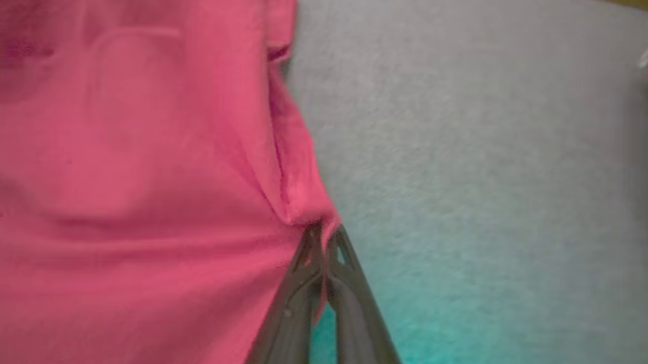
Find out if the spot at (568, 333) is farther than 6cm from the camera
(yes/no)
yes
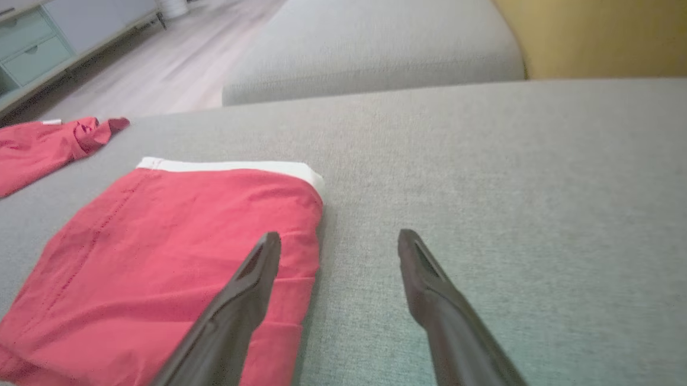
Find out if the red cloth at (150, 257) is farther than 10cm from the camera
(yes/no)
yes
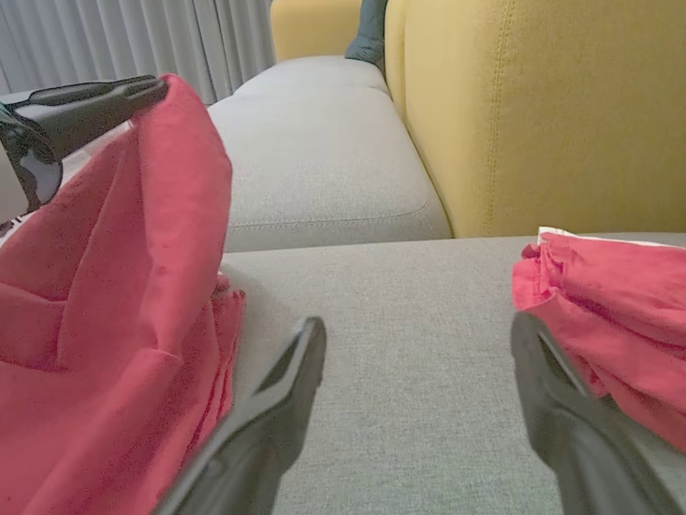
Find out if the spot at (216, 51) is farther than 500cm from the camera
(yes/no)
no
